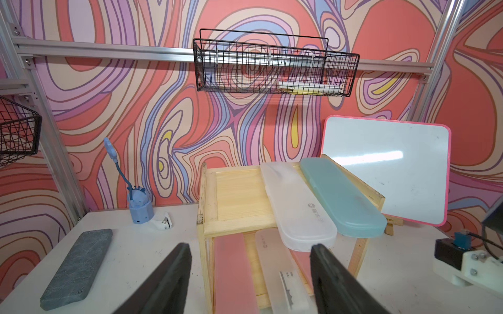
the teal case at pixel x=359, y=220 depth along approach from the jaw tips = 11.6 cm.
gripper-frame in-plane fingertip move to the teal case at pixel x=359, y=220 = Right: 14.7 cm / down: 9.8 cm.
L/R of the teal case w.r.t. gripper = Right.
